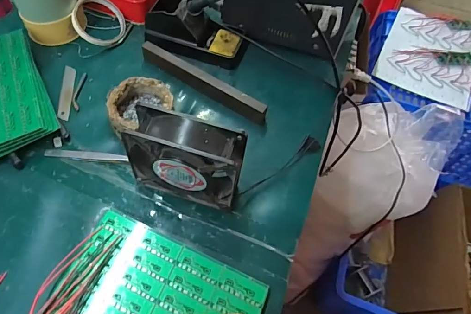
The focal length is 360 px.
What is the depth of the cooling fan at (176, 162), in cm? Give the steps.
Endpoints: (121, 137), (240, 173)
Real size ~ 13.7 cm
Size in pixels = sqrt((240 - 121)**2 + (173 - 137)**2) = 124 px
Depth = focal length * real size / size in pixels = 360 * 13.7 / 124 = 39.8 cm
